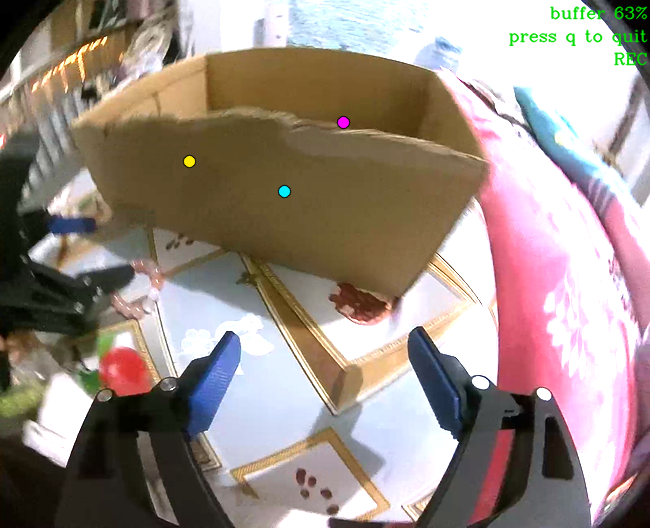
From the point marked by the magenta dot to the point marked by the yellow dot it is 9 inches.
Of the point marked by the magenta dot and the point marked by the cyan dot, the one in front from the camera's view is the point marked by the cyan dot.
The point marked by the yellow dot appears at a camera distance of 4 inches.
